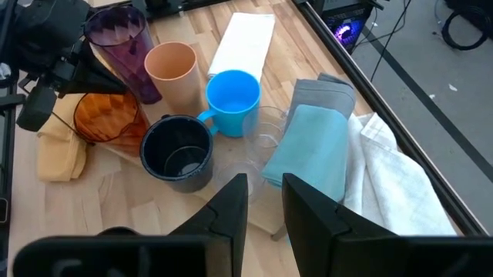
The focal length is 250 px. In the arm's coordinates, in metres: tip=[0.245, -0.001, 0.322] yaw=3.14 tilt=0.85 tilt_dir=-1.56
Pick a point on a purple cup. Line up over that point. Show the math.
Purple cup: at (117, 34)
Spot straight below the gripper: (254, 250)
Error right in the image ≈ -0.213 m
Error up in the image ≈ 0.296 m
Image right, in the arm's axes = (cos(yaw), sin(yaw)) = (cos(3.14), sin(3.14)) = (-1.000, 0.002)
Image up, in the arm's axes = (-sin(yaw), cos(yaw)) = (-0.002, -1.000)
Move = error right × image right + error up × image up = -0.213 × (-1.000, 0.002) + 0.296 × (-0.002, -1.000) = (0.212, -0.296) m
New position = tip + move = (0.245, -0.001) + (0.212, -0.296) = (0.457, -0.297) m
Length of the move = √(0.212² + (-0.296)²) = 0.364 m
Lined up to begin with (within 0.02 m)? 0.364 ≥ 0.02, so no
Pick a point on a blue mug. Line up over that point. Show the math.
Blue mug: at (233, 87)
Spot straight below the gripper: (254, 250)
Error right in the image ≈ -0.034 m
Error up in the image ≈ 0.257 m
Image right, in the arm's axes = (cos(yaw), sin(yaw)) = (cos(3.14), sin(3.14)) = (-1.000, 0.002)
Image up, in the arm's axes = (-sin(yaw), cos(yaw)) = (-0.002, -1.000)
Move = error right × image right + error up × image up = -0.034 × (-1.000, 0.002) + 0.257 × (-0.002, -1.000) = (0.033, -0.257) m
New position = tip + move = (0.245, -0.001) + (0.033, -0.257) = (0.278, -0.258) m
Length of the move = √(0.033² + (-0.257)²) = 0.259 m
Lined up to begin with (within 0.02 m)? 0.259 ≥ 0.02, so no
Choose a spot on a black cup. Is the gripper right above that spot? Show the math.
Black cup: at (177, 141)
Spot straight below the gripper: (254, 250)
Error right in the image ≈ -0.131 m
Error up in the image ≈ 0.166 m
Image right, in the arm's axes = (cos(yaw), sin(yaw)) = (cos(3.14), sin(3.14)) = (-1.000, 0.002)
Image up, in the arm's axes = (-sin(yaw), cos(yaw)) = (-0.002, -1.000)
Move = error right × image right + error up × image up = -0.131 × (-1.000, 0.002) + 0.166 × (-0.002, -1.000) = (0.131, -0.166) m
New position = tip + move = (0.245, -0.001) + (0.131, -0.166) = (0.376, -0.167) m
Length of the move = √(0.131² + (-0.166)²) = 0.211 m
Lined up (within 0.02 m)? 0.211 ≥ 0.02, so no
